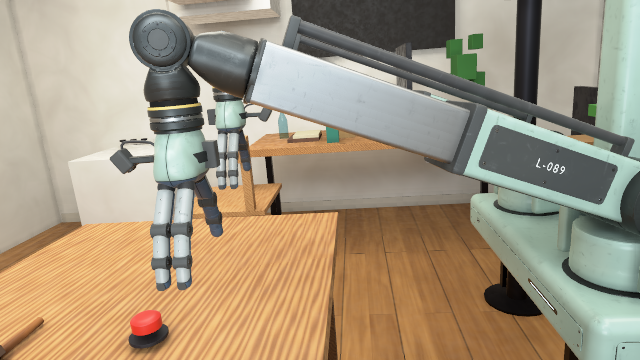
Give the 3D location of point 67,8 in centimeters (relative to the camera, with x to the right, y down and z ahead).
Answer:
(-216.7, -147.2, 361.1)

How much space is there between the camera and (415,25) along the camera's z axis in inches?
133.36

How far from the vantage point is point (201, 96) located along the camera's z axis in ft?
12.184

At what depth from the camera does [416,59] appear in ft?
11.494

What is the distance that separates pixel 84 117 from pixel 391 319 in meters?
3.303

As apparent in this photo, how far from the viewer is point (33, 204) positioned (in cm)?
377.9

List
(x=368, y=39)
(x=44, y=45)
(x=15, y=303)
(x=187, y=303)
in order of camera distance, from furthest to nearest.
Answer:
(x=44, y=45) > (x=368, y=39) > (x=15, y=303) > (x=187, y=303)

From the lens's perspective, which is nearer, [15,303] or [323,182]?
[15,303]

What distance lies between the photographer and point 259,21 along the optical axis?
11.552ft

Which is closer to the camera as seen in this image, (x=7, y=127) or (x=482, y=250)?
(x=482, y=250)

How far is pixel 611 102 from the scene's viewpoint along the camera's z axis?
728 millimetres

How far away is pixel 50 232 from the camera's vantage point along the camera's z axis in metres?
3.843

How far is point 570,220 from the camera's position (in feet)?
2.258

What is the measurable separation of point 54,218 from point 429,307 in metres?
3.628

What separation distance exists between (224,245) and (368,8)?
109.48 inches

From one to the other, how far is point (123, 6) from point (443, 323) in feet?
11.455

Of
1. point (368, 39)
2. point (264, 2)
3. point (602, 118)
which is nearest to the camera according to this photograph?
point (602, 118)

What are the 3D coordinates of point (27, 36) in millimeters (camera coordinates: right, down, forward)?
(-2569, -1260, 3696)

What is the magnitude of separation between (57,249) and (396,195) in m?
2.953

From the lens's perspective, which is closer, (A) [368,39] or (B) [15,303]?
(B) [15,303]

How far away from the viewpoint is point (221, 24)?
139.74 inches

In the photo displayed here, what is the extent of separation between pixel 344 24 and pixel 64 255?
2833mm

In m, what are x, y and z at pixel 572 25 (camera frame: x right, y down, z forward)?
(2.012, -1.231, 3.352)
